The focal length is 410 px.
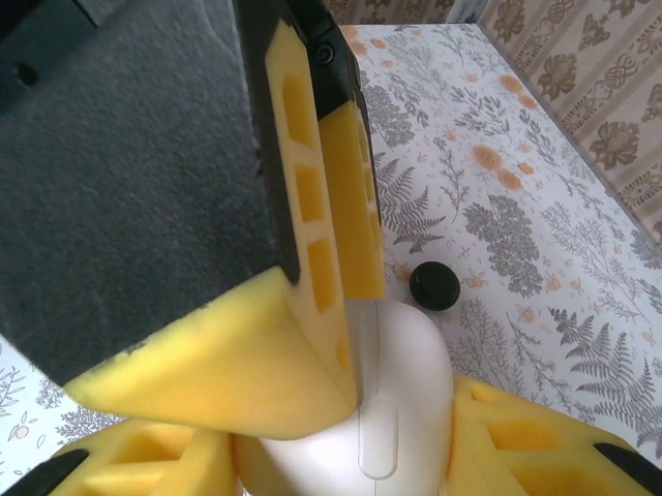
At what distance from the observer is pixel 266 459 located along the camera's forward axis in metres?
0.070

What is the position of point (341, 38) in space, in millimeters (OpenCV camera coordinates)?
(2, -49, 94)

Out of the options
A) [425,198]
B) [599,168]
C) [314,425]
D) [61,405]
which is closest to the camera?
[314,425]

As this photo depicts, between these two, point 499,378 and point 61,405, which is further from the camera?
point 499,378

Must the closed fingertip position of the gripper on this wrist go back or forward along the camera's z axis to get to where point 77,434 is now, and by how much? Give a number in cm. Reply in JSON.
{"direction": "forward", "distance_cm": 18.5}

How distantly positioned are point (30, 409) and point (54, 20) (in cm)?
33.0

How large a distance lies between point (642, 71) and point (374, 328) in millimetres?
630

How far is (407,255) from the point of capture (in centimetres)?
41.3

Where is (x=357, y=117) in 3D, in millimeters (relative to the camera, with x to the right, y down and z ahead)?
(6, -32, 99)

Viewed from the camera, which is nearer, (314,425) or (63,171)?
(63,171)

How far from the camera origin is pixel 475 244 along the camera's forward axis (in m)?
0.440

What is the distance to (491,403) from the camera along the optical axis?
7.7 centimetres

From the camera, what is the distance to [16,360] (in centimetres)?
29.2

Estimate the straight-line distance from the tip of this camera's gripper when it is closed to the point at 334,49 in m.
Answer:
0.082

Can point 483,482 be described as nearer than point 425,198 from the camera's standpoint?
Yes

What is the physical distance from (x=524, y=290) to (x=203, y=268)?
44.0cm

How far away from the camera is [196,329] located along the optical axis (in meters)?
0.042

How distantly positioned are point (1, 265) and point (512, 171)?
21.56 inches

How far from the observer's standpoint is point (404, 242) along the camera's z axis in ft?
1.381

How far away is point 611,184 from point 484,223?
0.853 ft

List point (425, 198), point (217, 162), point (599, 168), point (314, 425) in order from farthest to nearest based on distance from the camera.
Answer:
point (599, 168) → point (425, 198) → point (314, 425) → point (217, 162)

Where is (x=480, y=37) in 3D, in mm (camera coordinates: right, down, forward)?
(243, -348, 663)

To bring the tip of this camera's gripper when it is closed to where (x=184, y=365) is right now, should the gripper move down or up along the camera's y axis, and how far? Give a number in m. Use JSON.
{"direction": "up", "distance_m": 0.023}

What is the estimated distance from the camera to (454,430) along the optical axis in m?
0.071

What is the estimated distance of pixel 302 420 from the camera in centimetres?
6.2

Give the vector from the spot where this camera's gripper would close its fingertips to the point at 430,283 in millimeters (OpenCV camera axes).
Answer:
(90, -2, 287)
